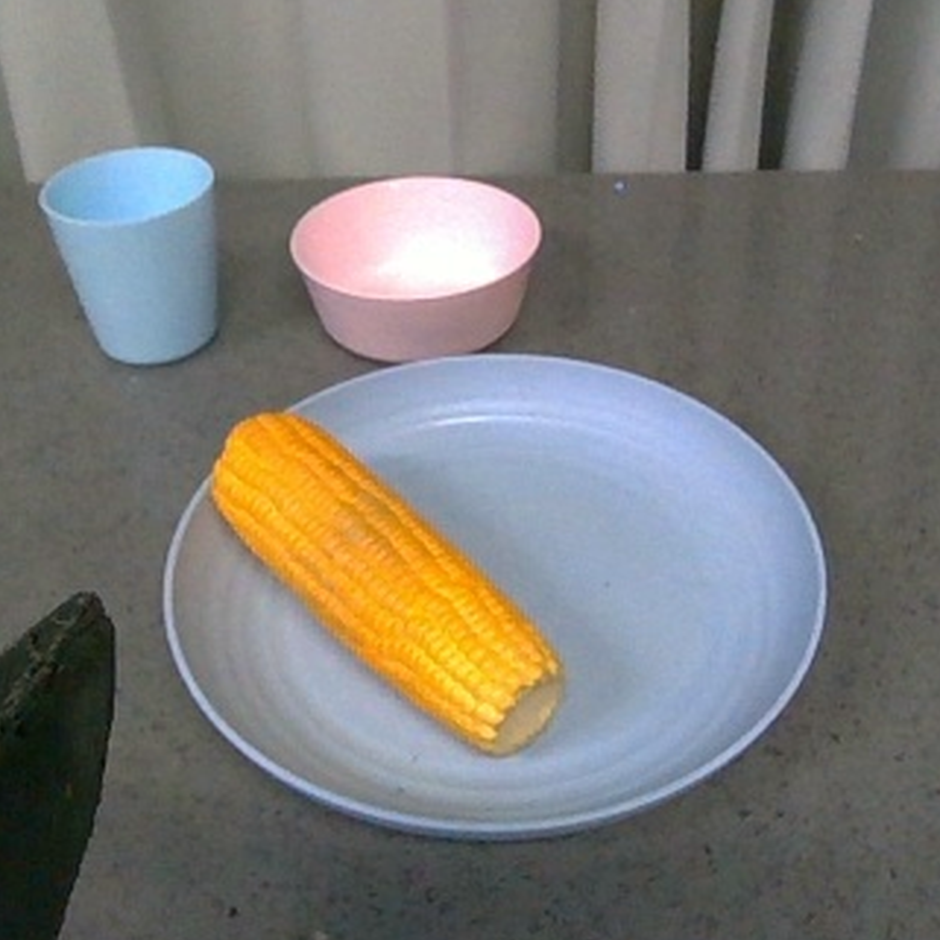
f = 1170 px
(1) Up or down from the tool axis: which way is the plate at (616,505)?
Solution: Move down.
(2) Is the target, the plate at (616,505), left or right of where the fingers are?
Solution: I'm going with right.
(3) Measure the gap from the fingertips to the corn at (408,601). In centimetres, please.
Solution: My estimate: 27.1 cm.
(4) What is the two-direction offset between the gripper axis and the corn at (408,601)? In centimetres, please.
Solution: Move the gripper 3.6 cm left and 17.8 cm down.
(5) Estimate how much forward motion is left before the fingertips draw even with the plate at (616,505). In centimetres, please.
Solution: The plate at (616,505) is 29.1 cm ahead.
